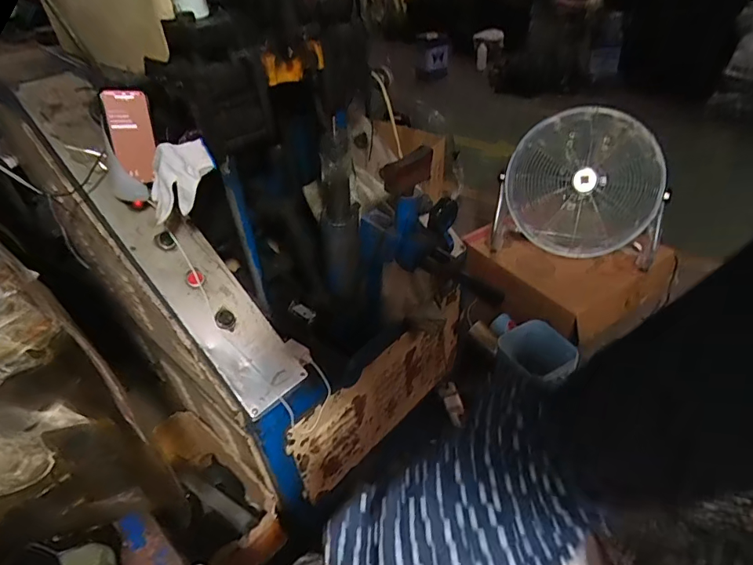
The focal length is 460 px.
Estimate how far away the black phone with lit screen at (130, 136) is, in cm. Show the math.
Endpoints: (122, 89), (144, 183)
Real size: about 16.2 cm
Size in the image = sqrt((144 - 122)^2 + (183 - 89)^2) = 97 px
Depth = focal length * real size / size in the image = 460 * 16.2 / 97 = 76.8 cm
